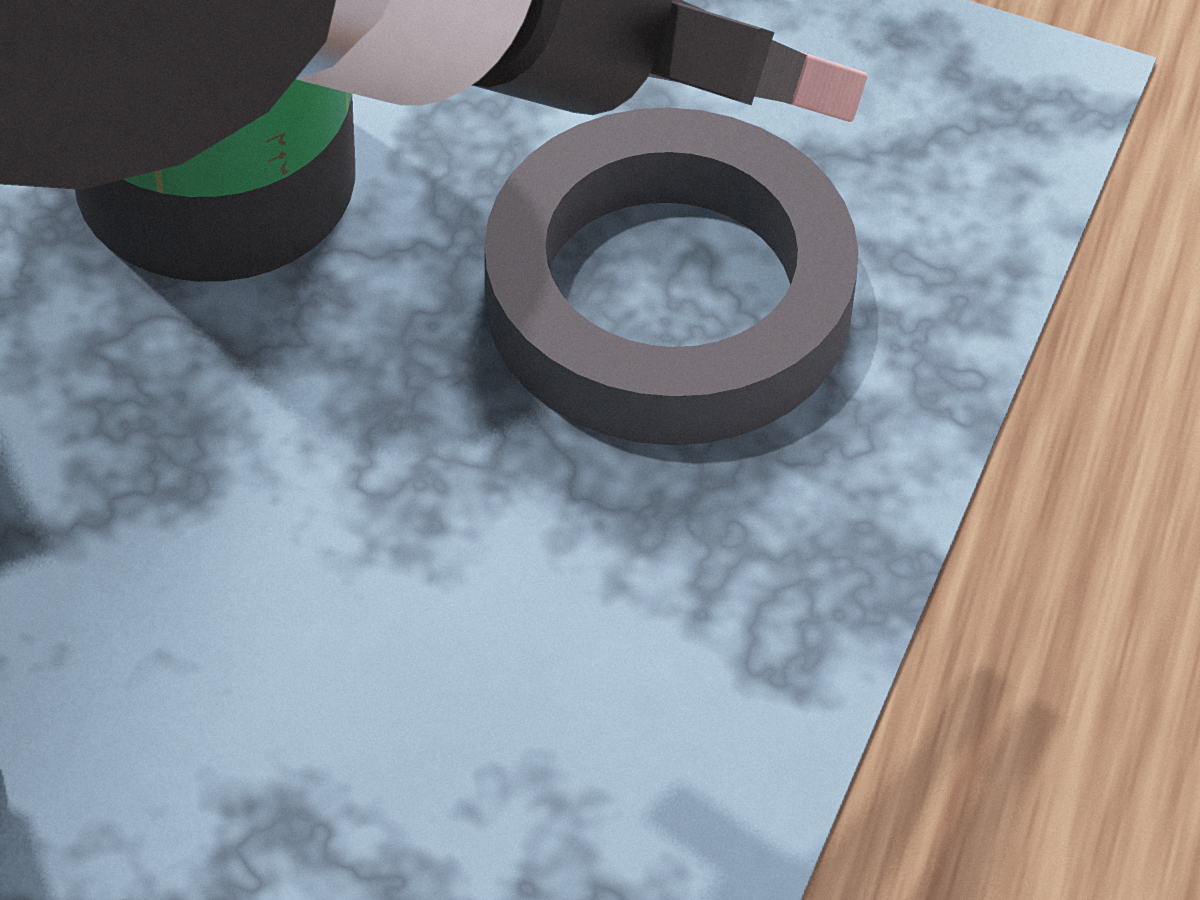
Comparing the point at (592, 795) and the point at (200, 41), the more distant object is the point at (592, 795).
From where the picture was taken, the point at (630, 105) is about 1131 mm away.
The z-distance from the camera to the point at (1094, 896) is 967 mm.
The camera's distance to the point at (308, 88) comes out to 1035 mm.
The image puts the point at (122, 245) at a depth of 1082 mm.
The z-distance from the camera to the point at (677, 121) is 1095 mm.
